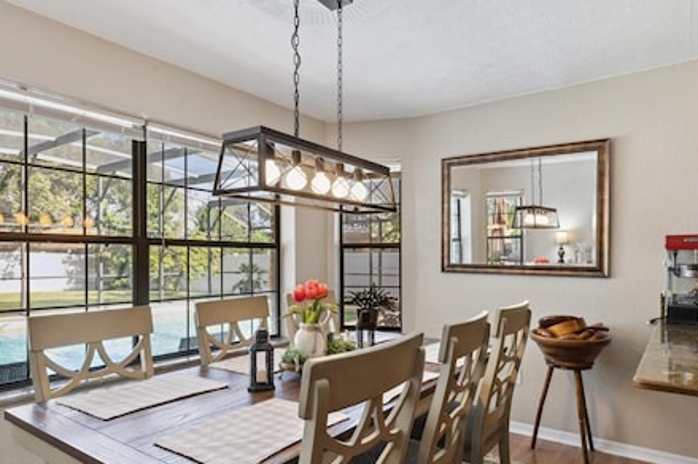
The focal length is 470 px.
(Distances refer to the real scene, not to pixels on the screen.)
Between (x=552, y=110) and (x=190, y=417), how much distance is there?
3.11 metres

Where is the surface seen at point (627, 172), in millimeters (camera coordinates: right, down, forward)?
(1819, -383, 3136)

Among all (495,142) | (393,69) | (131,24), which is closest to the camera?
(131,24)

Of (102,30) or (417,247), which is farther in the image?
(417,247)

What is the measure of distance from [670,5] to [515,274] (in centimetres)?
184

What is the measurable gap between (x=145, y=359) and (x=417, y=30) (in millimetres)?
2148

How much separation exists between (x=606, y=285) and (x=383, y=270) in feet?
5.54

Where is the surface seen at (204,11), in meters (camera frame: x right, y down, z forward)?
(-0.71, -1.07, 2.36)

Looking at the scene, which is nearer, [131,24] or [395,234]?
[131,24]

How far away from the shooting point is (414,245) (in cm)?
396

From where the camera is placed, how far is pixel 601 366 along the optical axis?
312 centimetres

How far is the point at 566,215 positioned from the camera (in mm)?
3326

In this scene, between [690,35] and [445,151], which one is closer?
[690,35]

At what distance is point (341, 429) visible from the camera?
1.37m

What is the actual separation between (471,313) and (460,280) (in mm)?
276

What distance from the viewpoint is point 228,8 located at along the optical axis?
2.33 meters

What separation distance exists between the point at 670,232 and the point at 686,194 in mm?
245

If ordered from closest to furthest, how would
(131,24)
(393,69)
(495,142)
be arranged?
1. (131,24)
2. (393,69)
3. (495,142)

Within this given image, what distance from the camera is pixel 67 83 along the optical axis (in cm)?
247

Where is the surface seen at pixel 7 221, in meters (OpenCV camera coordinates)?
(-1.70, -0.05, 2.30)

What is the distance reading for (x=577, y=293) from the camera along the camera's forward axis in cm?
326

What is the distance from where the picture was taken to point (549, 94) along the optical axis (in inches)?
135

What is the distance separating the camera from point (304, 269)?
3.92 meters
